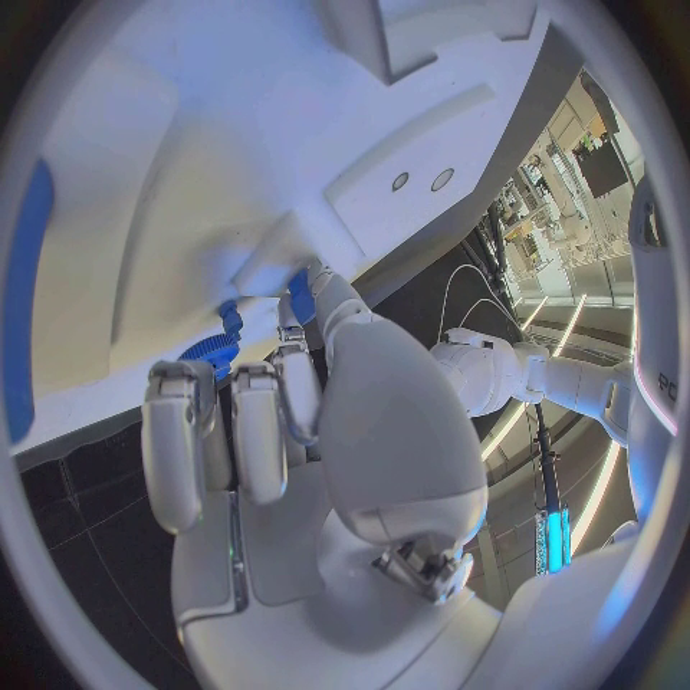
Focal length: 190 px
I want the one farther from the camera, the blue gear near (213,350) or the spot at (203,286).
a. the blue gear near (213,350) b. the spot at (203,286)

a

The spot at (268,177) is how far from the camera?
a. 37 millimetres b. 61 millimetres c. 100 millimetres

b

How far does the spot at (453,166) lie from the point of view of this shot?
a. 106 millimetres b. 168 millimetres

a

What distance separates the spot at (408,204) from the camera?
a. 83 millimetres b. 130 millimetres

b

distance camera the spot at (183,239)
a. 27 millimetres b. 242 millimetres c. 56 millimetres d. 117 millimetres

c

